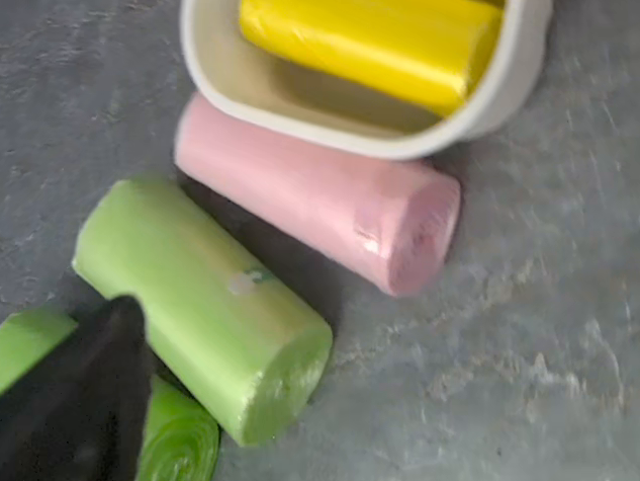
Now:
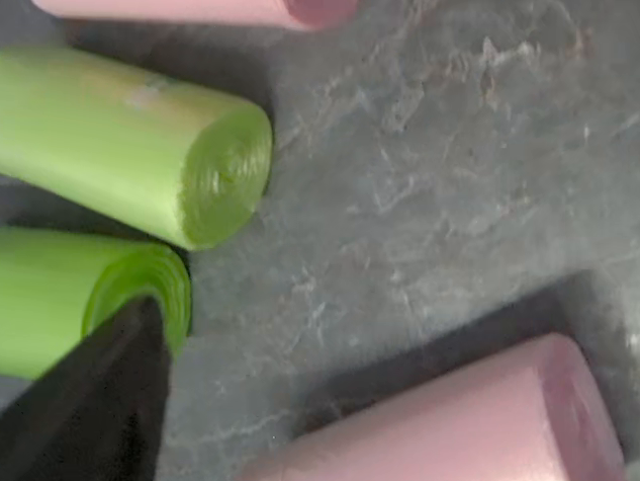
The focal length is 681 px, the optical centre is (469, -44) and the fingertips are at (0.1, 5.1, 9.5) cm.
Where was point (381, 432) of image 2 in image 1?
out of view
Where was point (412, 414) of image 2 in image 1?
out of view
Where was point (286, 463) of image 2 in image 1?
out of view
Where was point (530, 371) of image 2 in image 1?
out of view
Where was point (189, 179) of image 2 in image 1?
[261, 387]
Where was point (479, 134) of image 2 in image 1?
[512, 439]
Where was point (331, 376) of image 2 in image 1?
out of view
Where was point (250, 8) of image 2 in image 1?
[356, 260]
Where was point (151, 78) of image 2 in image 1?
[248, 263]
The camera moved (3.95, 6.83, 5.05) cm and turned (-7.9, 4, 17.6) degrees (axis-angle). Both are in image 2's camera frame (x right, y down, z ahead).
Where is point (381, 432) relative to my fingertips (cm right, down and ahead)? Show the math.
In image 1: out of view, so can't triangulate
Depth ≈ 20.3 cm
Right of the camera ≈ -2.6 cm
Down from the camera ≈ 13.2 cm
From the fingertips = (right, down, depth) − fingertips = (-2.6, 13.2, 20.3) − (0.1, 5.1, 9.5) = (-2.7, 8.1, 10.8) cm
Between the fingers? no
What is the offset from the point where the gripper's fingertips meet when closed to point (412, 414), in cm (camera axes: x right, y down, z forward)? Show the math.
In image 1: out of view, so can't triangulate
Depth ≈ 20.3 cm
Right of the camera ≈ -1.7 cm
Down from the camera ≈ 12.8 cm
From the fingertips = (right, down, depth) − fingertips = (-1.7, 12.8, 20.3) − (0.1, 5.1, 9.5) = (-1.8, 7.7, 10.8) cm
Between the fingers? no
